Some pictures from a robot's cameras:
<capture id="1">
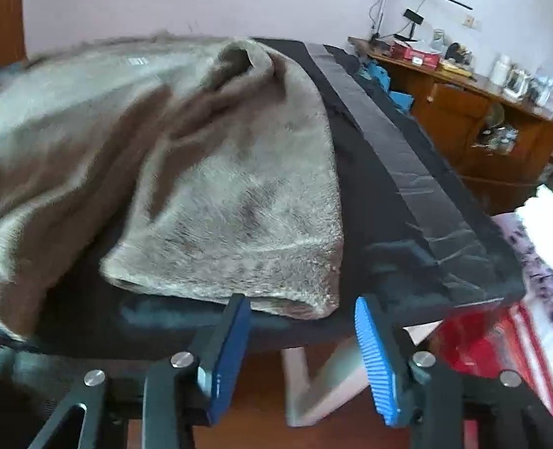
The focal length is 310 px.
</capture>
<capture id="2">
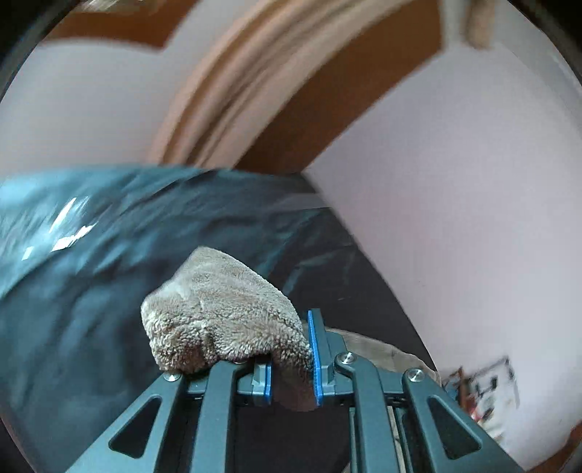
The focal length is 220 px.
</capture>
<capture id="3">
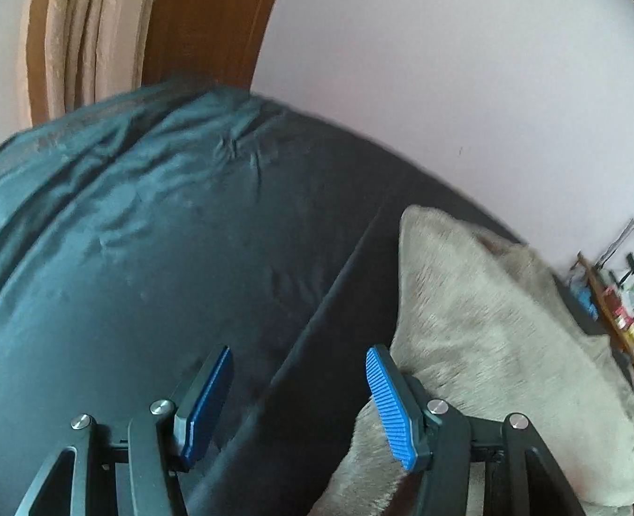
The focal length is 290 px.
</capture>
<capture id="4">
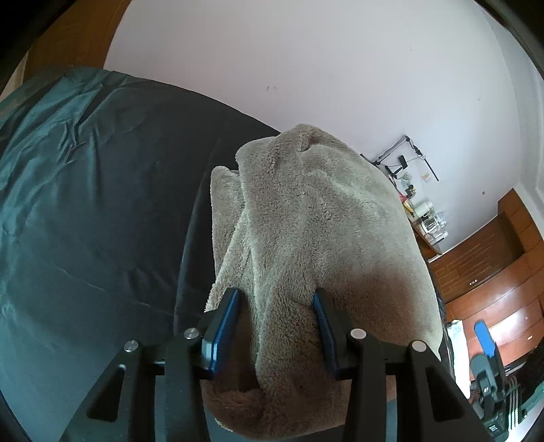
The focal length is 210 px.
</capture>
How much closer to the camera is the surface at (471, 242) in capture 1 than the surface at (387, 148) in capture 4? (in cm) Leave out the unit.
130.9
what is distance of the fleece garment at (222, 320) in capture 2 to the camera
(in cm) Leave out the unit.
7.7
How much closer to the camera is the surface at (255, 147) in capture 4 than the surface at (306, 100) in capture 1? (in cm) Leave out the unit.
7.6
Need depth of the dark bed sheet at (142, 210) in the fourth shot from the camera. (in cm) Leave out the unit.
16.0
